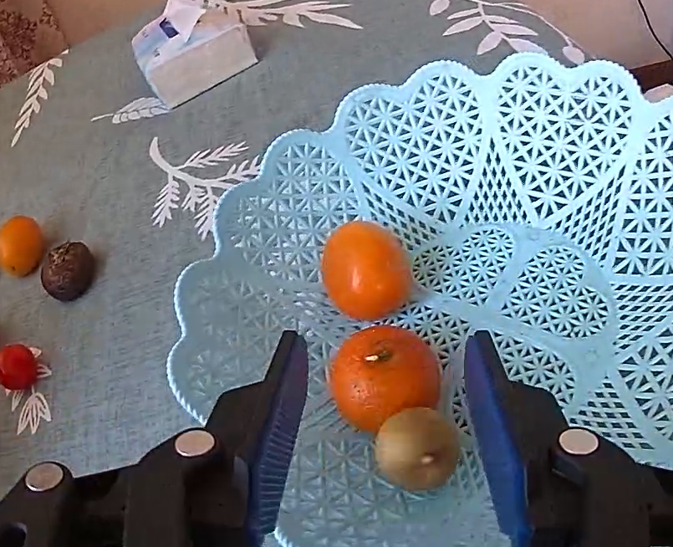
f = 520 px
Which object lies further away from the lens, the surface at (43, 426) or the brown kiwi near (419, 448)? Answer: surface at (43, 426)
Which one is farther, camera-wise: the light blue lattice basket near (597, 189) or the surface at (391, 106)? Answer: surface at (391, 106)
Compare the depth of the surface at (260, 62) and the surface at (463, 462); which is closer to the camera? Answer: surface at (463, 462)
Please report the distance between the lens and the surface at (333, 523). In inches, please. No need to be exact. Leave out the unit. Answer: 5
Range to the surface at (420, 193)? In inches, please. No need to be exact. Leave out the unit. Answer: 10
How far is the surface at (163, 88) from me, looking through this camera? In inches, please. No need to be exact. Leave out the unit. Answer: 16
